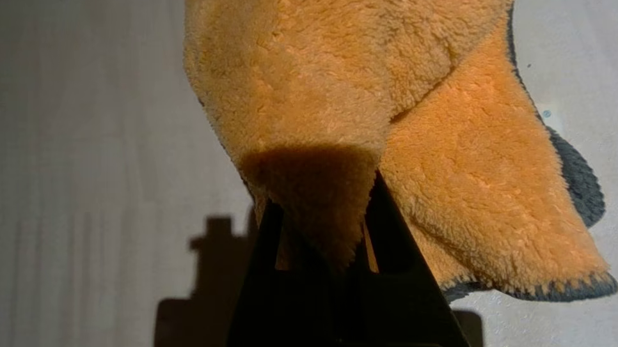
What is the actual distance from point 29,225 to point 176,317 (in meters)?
0.076

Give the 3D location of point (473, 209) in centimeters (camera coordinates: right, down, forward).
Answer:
(4.7, 1.0, 12.2)

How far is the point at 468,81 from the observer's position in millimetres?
128

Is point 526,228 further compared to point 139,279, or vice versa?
point 139,279

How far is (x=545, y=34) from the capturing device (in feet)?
0.557

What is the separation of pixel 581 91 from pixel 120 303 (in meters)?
0.200

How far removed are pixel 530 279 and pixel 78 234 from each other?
0.165 m

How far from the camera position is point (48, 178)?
174 millimetres

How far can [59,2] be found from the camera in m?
0.188

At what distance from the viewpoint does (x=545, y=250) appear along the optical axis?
4.53 inches

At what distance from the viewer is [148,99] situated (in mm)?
177

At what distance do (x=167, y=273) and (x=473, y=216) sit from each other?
11.5cm

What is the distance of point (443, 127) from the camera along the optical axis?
0.128 metres

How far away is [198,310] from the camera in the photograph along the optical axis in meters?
0.162

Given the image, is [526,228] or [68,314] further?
[68,314]

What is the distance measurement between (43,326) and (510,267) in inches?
6.85

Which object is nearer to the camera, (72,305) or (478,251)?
(478,251)

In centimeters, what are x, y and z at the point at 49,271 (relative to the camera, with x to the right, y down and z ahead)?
(-10.8, 4.1, 16.8)

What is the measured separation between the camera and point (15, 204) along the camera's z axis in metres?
0.173

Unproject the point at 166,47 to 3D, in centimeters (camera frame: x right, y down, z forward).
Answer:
(-6.3, -5.6, 18.0)
